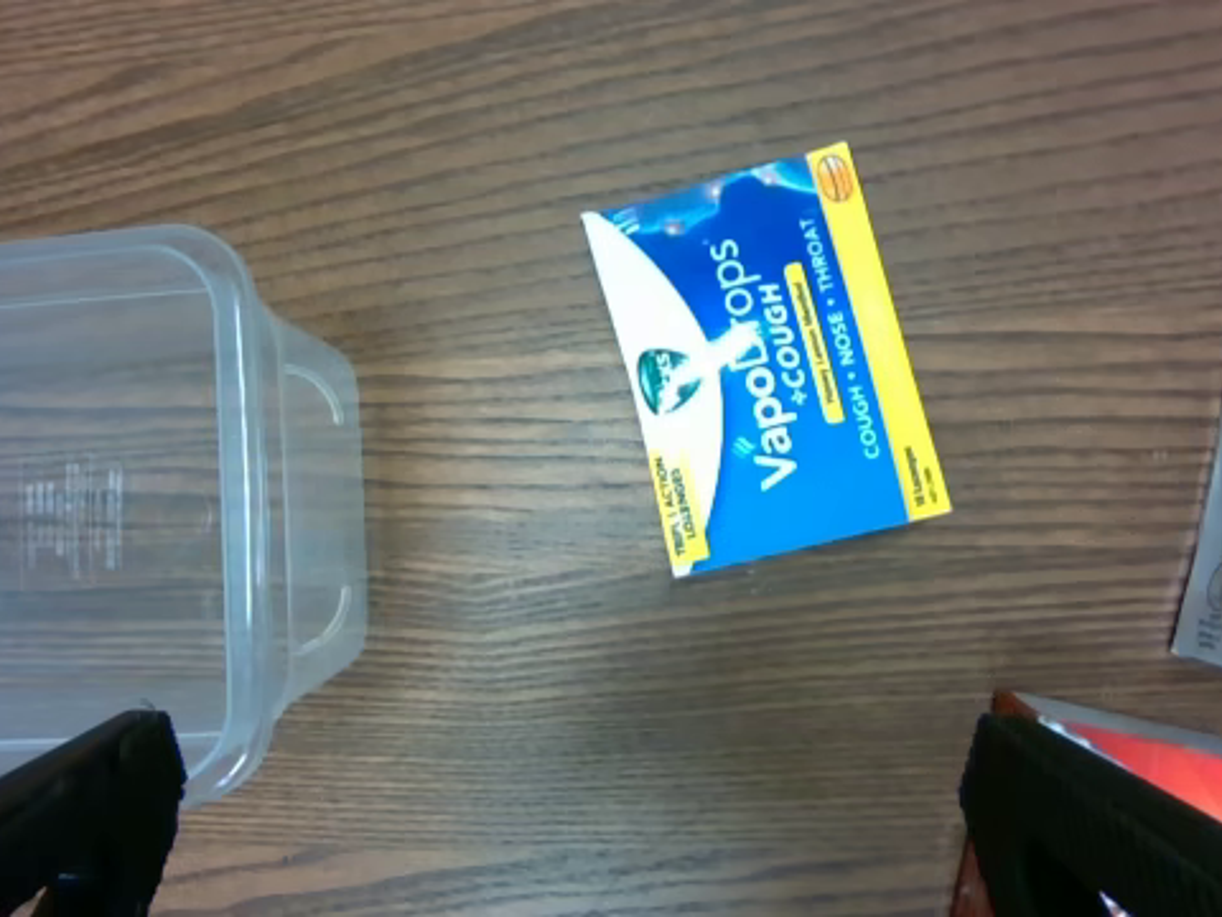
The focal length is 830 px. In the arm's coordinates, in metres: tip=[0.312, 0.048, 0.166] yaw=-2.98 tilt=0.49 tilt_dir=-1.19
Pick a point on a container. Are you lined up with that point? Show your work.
Container: pixel (62, 492)
Where the gripper would land: (625, 590)
Gap right in the image: about -0.205 m
Gap up in the image: about 0.031 m
Image right, in the arm's axes = (cos(yaw), sin(yaw)) = (cos(-2.98), sin(-2.98)) = (-0.987, -0.161)
Image up, in the arm's axes = (-sin(yaw), cos(yaw)) = (0.161, -0.987)
Move = gap right * image right + gap up * image up = -0.205 * (-0.987, -0.161) + 0.031 * (0.161, -0.987) = (0.207, 0.002) m
New position = tip + move = (0.312, 0.048) + (0.207, 0.002) = (0.519, 0.050) m
Length of the move = sqrt(0.207^2 + 0.002^2) = 0.207 m
Lined up (within 0.02 m)? 0.207 >= 0.02, so no
